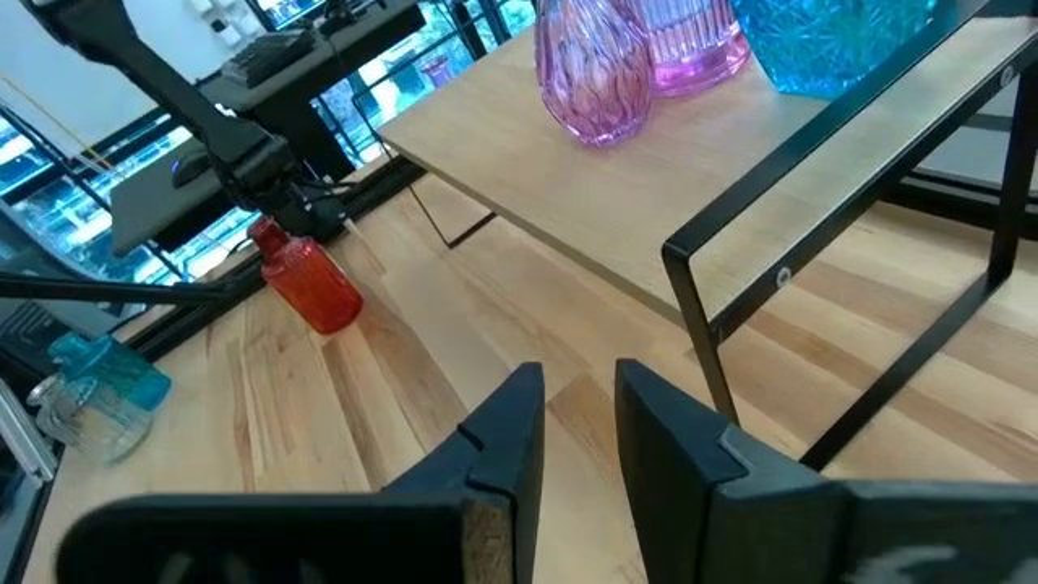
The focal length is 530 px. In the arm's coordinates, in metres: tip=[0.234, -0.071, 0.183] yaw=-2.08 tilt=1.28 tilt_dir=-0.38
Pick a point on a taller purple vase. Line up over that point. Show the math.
Taller purple vase: pixel (592, 46)
Going straight down, the gripper lands: below the picture
Gap right in the picture ≈ 0.025 m
Gap up in the picture ≈ 0.191 m
Picture right, in the arm's axes = (cos(yaw), sin(yaw)) = (cos(-2.08), sin(-2.08)) = (-0.487, -0.873)
Picture up, in the arm's axes = (-sin(yaw), cos(yaw)) = (0.873, -0.487)
Move = gap right × picture right + gap up × picture up = 0.025 × (-0.487, -0.873) + 0.191 × (0.873, -0.487) = (0.155, -0.115) m
New position = tip + move = (0.234, -0.071) + (0.155, -0.115) = (0.389, -0.186) m
Distance to move = √(0.155² + (-0.115)²) = 0.193 m
Already lined up (within 0.02 m)? 0.193 ≥ 0.02, so no
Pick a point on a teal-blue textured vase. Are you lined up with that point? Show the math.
Teal-blue textured vase: pixel (819, 39)
Going straight down, the gripper lands: below the picture
Gap right in the picture ≈ 0.110 m
Gap up in the picture ≈ 0.156 m
Picture right, in the arm's axes = (cos(yaw), sin(yaw)) = (cos(-2.08), sin(-2.08)) = (-0.487, -0.873)
Picture up, in the arm's axes = (-sin(yaw), cos(yaw)) = (0.873, -0.487)
Move = gap right × picture right + gap up × picture up = 0.110 × (-0.487, -0.873) + 0.156 × (0.873, -0.487) = (0.083, -0.172) m
New position = tip + move = (0.234, -0.071) + (0.083, -0.172) = (0.317, -0.243) m
Distance to move = √(0.083² + (-0.172)²) = 0.191 m
Lined up (within 0.02 m)? 0.191 ≥ 0.02, so no
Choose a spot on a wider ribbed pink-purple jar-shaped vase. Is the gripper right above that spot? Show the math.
Wider ribbed pink-purple jar-shaped vase: pixel (698, 39)
Going straight down, the gripper lands: below the picture
Gap right in the picture ≈ 0.076 m
Gap up in the picture ≈ 0.219 m
Picture right, in the arm's axes = (cos(yaw), sin(yaw)) = (cos(-2.08), sin(-2.08)) = (-0.487, -0.873)
Picture up, in the arm's axes = (-sin(yaw), cos(yaw)) = (0.873, -0.487)
Move = gap right × picture right + gap up × picture up = 0.076 × (-0.487, -0.873) + 0.219 × (0.873, -0.487) = (0.154, -0.173) m
New position = tip + move = (0.234, -0.071) + (0.154, -0.173) = (0.388, -0.244) m
Distance to move = √(0.154² + (-0.173)²) = 0.232 m
Lined up (within 0.02 m)? 0.232 ≥ 0.02, so no
